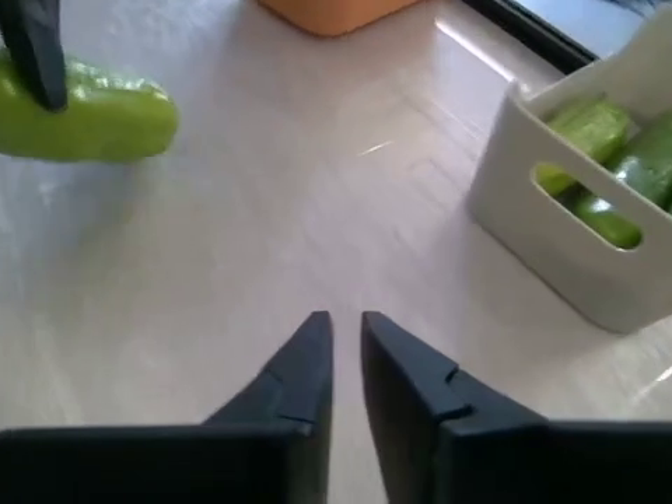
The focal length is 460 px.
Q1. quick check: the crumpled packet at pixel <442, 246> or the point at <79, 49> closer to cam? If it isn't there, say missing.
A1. missing

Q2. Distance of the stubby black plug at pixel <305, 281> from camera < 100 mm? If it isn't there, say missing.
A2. missing

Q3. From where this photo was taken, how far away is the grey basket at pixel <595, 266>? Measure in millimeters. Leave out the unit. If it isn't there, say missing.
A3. 229

